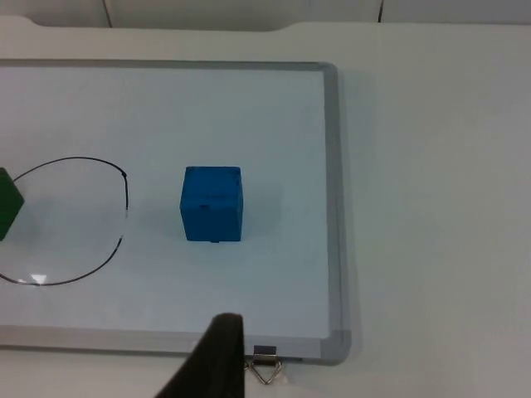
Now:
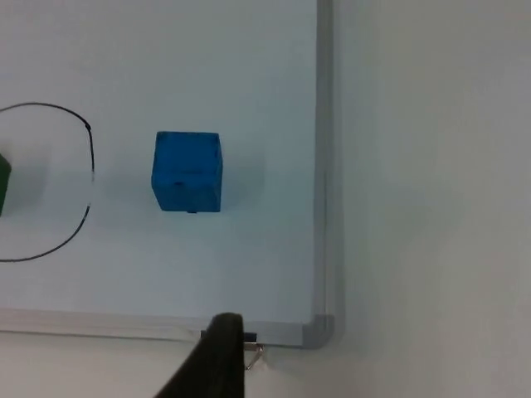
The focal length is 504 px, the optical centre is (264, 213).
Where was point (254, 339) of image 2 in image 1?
[273, 352]
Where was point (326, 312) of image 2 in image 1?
[343, 327]
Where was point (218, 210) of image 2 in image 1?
[239, 239]
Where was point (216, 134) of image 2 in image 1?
[238, 168]
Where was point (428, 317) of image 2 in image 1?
[444, 334]
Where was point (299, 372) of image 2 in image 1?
[319, 385]
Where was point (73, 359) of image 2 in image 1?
[97, 373]
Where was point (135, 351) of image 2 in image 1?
[158, 366]
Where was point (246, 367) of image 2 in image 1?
[266, 382]
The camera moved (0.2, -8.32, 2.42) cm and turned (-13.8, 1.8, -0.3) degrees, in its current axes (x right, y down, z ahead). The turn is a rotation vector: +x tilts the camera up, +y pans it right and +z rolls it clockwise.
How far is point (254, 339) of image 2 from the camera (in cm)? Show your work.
Same point in image 1: (273, 352)
Lens distortion: small
Without the rotation = (273, 352) rotated by (13.8, -1.8, 0.3) degrees = (257, 227)
Shift in y = 227 - 339 = -112 px
Pixels from centre = 227 - 213 = 14 px
Depth = (focal length · move down - pixels from centre · move ahead) / shift = (504 · (-8.32) - 14 · 2.42) / (-112) = (-4193.28 - 33.88) / (-112) = -4227.16 / (-112) = 37.7 cm
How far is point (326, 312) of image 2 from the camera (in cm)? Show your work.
Same point in image 1: (343, 327)
Lens distortion: small
Without the rotation = (343, 327) rotated by (13.8, -1.8, 0.3) degrees = (325, 204)
Shift in y = 204 - 312 = -108 px
Pixels from centre = 204 - 213 = -9 px
Depth = (focal length · move down - pixels from centre · move ahead) / shift = (504 · (-8.32) - (-9) · 2.42) / (-108) = (-4193.28 - (-21.78)) / (-108) = -4171.5 / (-108) = 38.6 cm
